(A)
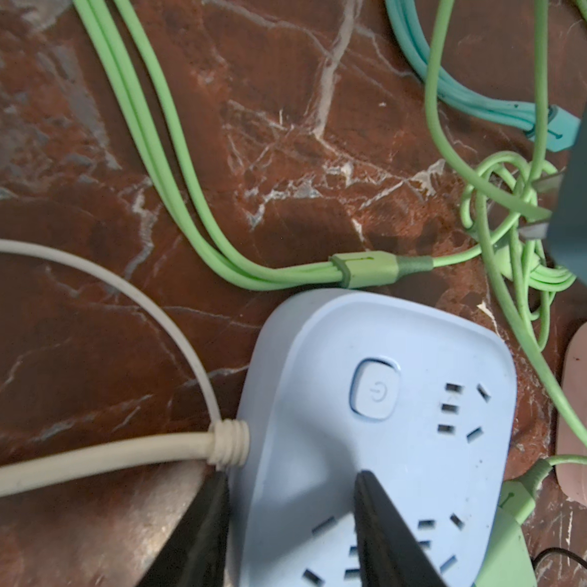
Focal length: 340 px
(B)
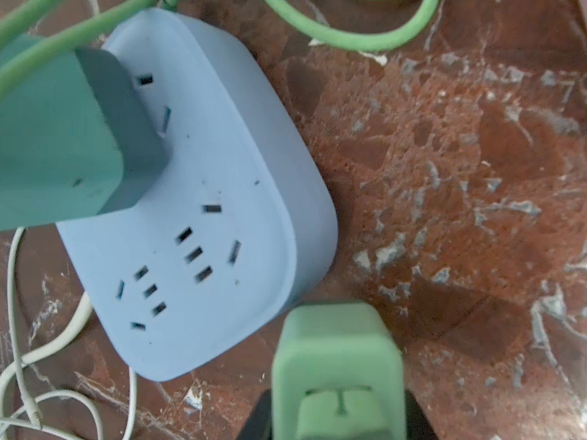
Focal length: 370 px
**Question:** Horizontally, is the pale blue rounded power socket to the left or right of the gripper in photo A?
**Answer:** right

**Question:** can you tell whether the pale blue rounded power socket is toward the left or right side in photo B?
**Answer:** left

